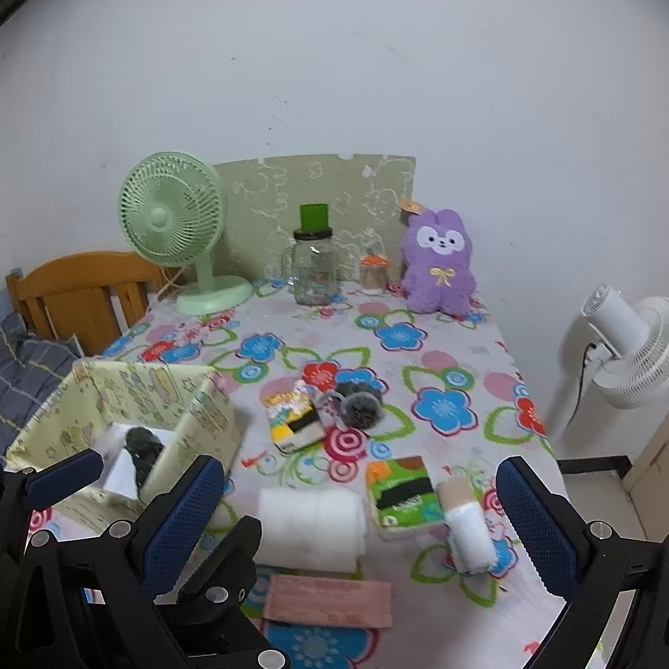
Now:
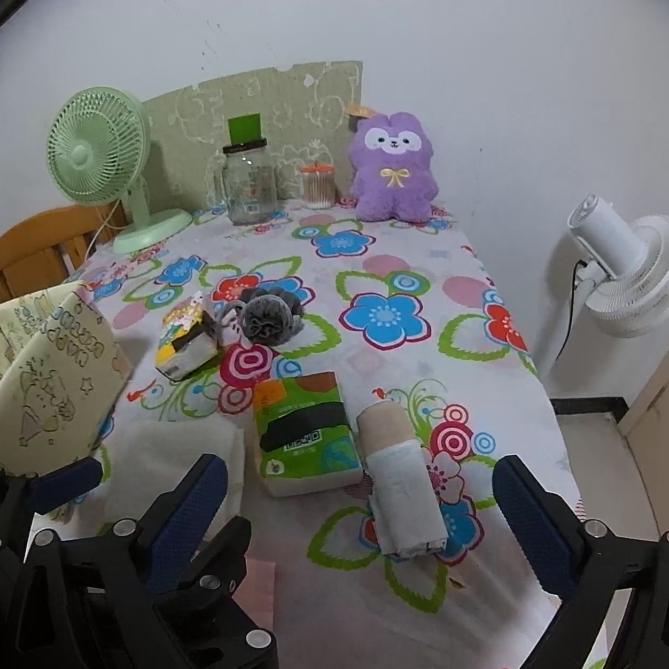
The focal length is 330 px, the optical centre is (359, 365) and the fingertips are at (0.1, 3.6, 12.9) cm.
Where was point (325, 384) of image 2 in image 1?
[416, 465]
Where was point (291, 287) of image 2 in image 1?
[369, 379]
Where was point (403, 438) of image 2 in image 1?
[467, 500]
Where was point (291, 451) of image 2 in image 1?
[400, 509]
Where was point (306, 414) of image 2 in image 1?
[408, 485]
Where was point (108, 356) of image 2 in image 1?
[229, 430]
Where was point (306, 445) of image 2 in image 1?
[410, 506]
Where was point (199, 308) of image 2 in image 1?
[305, 396]
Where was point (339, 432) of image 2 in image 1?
[431, 497]
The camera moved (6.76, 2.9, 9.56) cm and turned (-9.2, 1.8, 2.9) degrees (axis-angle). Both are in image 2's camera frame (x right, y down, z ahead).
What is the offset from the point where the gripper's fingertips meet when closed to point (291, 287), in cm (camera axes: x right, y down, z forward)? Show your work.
Same point in image 1: (369, 379)
Lens distortion: small
Corrected for the turn = (369, 379) rotated by (9.2, -1.8, -2.9) degrees = (358, 326)
Disparity in x = 358 - 291 = 67 px
Pixels from centre = 358 - 359 = -1 px
Depth = (focal length × move right - pixels from centre × move ahead) / disparity = (330 × 6.76 - (-1) × 9.56) / 67 = (2230.8 - (-9.56)) / 67 = 2240.36 / 67 = 33.4 cm
Right of the camera ≈ -7.1 cm
Down from the camera ≈ -8.1 cm
Offset = (right, down, depth) - fingertips = (-7.1, -8.1, 33.4) - (0.1, 3.6, 12.9) = (-7.2, -11.7, 20.5) cm
Would closing now pinch that exact spot? no
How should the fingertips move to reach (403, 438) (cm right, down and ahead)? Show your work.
Same point in image 1: (467, 500)
Lens distortion: too large to triangulate
Estimated depth ≈ 18.3 cm
Right of the camera ≈ 2.5 cm
Down from the camera ≈ 4.2 cm
Offset = (right, down, depth) - fingertips = (2.5, 4.2, 18.3) - (0.1, 3.6, 12.9) = (2.4, 0.6, 5.4) cm
Would closing now pinch that exact spot? no
